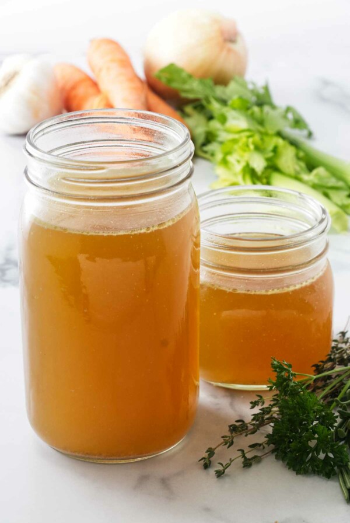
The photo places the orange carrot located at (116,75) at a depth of 103.2 cm.
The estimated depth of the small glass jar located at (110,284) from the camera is 56.1 cm.
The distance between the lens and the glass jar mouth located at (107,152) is 61.4 cm.
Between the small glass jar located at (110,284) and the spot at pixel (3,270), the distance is 23.2 cm.
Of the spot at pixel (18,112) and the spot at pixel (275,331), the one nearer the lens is the spot at pixel (275,331).
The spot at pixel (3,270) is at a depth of 77.8 cm.
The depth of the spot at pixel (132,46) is 127.8 cm.
